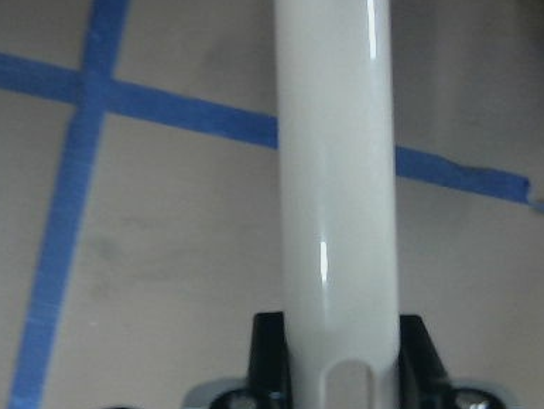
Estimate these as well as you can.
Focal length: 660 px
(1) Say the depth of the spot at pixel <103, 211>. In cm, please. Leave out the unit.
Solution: 20.9
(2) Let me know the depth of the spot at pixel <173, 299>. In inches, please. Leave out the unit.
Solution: 8.7
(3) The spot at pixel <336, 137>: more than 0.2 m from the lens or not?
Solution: no
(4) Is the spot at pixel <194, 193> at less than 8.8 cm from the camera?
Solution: no
